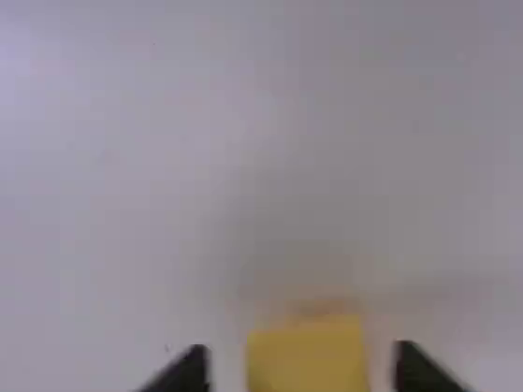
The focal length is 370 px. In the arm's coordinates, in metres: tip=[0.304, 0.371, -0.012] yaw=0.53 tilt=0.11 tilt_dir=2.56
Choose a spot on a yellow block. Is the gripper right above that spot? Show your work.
Yellow block: at (309, 370)
Going straight down, the gripper lands at: (303, 363)
Gap right in the image ≈ 0.002 m
Gap up in the image ≈ 0.002 m
Image right, in the arm's axes = (cos(yaw), sin(yaw)) = (cos(0.53), sin(0.53)) = (0.863, 0.506)
Image up, in the arm's axes = (-sin(yaw), cos(yaw)) = (-0.506, 0.863)
Move = gap right × image right + gap up × image up = 0.002 × (0.863, 0.506) + 0.002 × (-0.506, 0.863) = (0.001, 0.003) m
Target = tip + move = (0.304, 0.371) + (0.001, 0.003) = (0.305, 0.374) m
Length of the move = √(0.001² + 0.003²) = 0.003 m
Lined up (within 0.02 m)? 0.003 < 0.02, so yes
